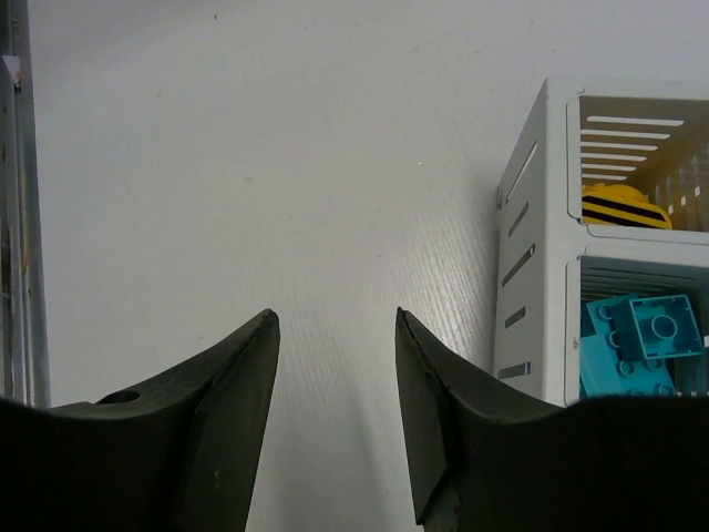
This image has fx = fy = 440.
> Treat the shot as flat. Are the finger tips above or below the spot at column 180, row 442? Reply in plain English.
In the shot, the finger tips are above the spot at column 180, row 442.
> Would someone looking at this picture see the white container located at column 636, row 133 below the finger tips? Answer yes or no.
No.
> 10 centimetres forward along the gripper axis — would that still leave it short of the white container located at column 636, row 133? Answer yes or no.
yes
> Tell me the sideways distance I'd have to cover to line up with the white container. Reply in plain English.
With respect to the gripper tips, the lateral displacement of the white container is 17.1 centimetres to the right.
